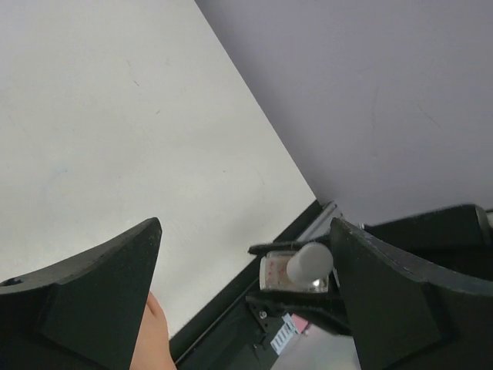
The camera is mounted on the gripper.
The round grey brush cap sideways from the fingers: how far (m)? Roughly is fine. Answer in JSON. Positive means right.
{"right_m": 0.03}

